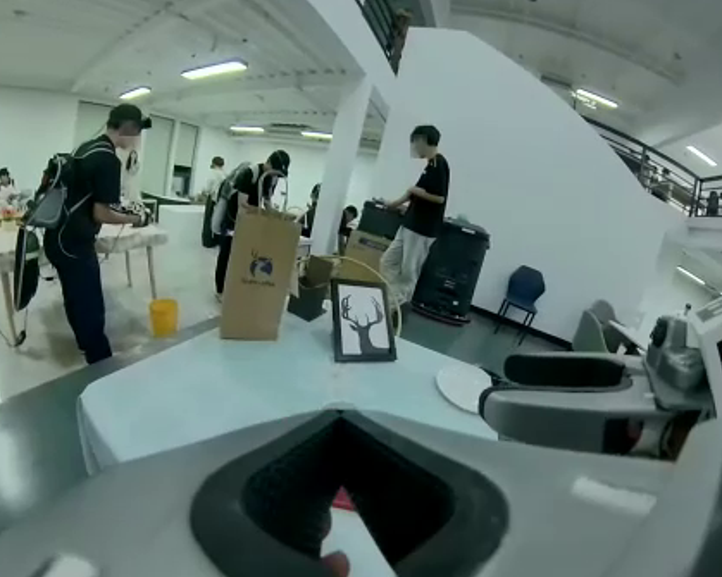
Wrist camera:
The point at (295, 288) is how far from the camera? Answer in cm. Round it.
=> 55 cm
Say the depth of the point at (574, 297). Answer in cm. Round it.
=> 275 cm
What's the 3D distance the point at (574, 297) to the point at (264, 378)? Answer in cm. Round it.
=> 362 cm
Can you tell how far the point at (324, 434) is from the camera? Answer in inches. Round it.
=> 4 in
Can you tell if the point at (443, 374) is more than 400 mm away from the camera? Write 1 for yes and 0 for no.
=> 1
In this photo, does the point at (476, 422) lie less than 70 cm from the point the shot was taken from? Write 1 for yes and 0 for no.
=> 1
